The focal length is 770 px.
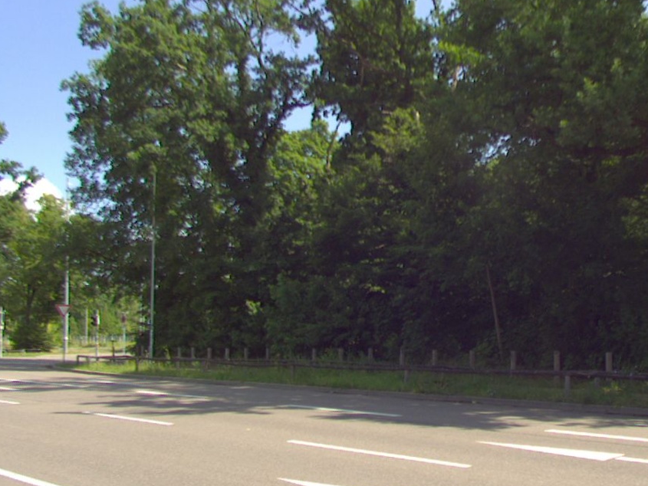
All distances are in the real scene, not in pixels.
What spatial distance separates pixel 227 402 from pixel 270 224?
18721 mm

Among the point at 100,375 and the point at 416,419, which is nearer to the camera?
the point at 416,419

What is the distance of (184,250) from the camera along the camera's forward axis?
4193 cm

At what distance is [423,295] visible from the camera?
2865 cm

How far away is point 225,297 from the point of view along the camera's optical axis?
37900 mm

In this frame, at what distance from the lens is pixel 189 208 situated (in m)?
37.9

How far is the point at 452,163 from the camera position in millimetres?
23912

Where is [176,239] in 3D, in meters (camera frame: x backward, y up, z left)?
(-38.35, 0.08, 6.97)

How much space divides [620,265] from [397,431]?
14.8 m

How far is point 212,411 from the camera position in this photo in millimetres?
14868

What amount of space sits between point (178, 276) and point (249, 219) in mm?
4859

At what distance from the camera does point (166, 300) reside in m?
44.1

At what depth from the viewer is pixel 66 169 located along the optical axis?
45.8 meters

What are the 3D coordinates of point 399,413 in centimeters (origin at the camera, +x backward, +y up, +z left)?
(-1422, -313, -144)

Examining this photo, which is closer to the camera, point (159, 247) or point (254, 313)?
point (254, 313)

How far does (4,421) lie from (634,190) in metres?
18.0

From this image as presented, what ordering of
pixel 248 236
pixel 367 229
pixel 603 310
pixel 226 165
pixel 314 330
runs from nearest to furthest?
1. pixel 603 310
2. pixel 314 330
3. pixel 367 229
4. pixel 248 236
5. pixel 226 165

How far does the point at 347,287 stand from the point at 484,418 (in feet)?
69.0

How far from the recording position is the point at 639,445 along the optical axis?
892 centimetres

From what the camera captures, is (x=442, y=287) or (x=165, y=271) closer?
(x=442, y=287)

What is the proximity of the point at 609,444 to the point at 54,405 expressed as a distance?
1245 cm

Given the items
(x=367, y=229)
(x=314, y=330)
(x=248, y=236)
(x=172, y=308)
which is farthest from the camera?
(x=172, y=308)

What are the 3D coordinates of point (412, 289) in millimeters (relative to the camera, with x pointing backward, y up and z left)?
(-30800, -1810, -3638)
